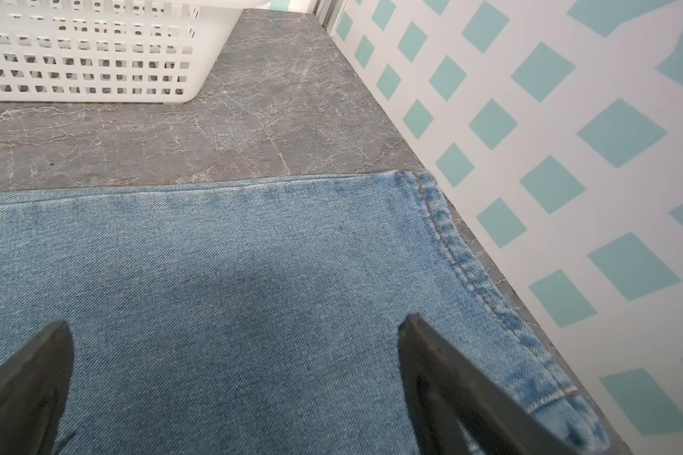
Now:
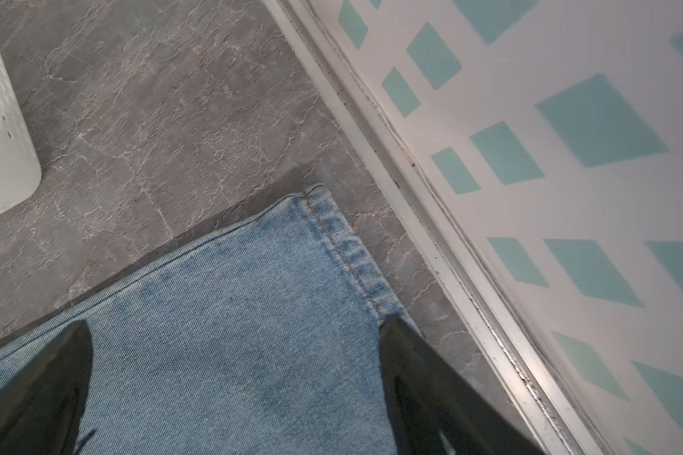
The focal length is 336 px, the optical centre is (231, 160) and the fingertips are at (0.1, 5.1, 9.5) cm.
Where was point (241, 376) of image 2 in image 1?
[354, 279]
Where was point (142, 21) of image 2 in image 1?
[281, 58]
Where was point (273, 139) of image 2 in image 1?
[370, 148]
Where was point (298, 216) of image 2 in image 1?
[404, 181]
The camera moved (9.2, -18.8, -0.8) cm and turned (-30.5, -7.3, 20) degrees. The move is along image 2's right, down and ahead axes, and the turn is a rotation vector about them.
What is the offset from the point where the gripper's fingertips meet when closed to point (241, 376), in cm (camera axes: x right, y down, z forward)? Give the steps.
Same point in image 1: (354, 279)
Lens distortion: small
With the camera's turn undone = (354, 279) rotated by (30.5, 7.3, -20) degrees = (407, 40)
Shift in y = 40 - 376 = -336 px
Pixels from centre = 40 - 160 = -120 px
Depth = (focal length * move down - pixels from centre * move ahead) / shift = (336 * (-18.8) - (-120) * (-0.8)) / (-336) = (-6316.8 - 96) / (-336) = -6412.8 / (-336) = 19.1 cm
Right of the camera: about 0.6 cm
Down from the camera: about 11.5 cm
From the fingertips = (right, down, depth) - fingertips = (0.6, 11.5, 19.1) - (0.1, 5.1, 9.5) = (0.5, 6.4, 9.6) cm
Between the fingers? no
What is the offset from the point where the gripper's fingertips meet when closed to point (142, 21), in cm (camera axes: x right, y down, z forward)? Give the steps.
Same point in image 1: (281, 58)
Lens distortion: small
With the camera's turn undone = (281, 58) rotated by (30.5, 7.3, -20) degrees = (260, -237)
Shift in y = -237 - 21 = -258 px
Pixels from centre = -237 - 160 = -397 px
Depth = (focal length * move down - pixels from centre * move ahead) / shift = (336 * (-18.8) - (-397) * (-0.8)) / (-258) = (-6316.8 - 317.6) / (-258) = -6634.4 / (-258) = 25.7 cm
Right of the camera: about -6.8 cm
Down from the camera: about -9.9 cm
From the fingertips = (right, down, depth) - fingertips = (-6.8, -9.9, 25.7) - (0.1, 5.1, 9.5) = (-6.9, -15.0, 16.2) cm
Between the fingers? no
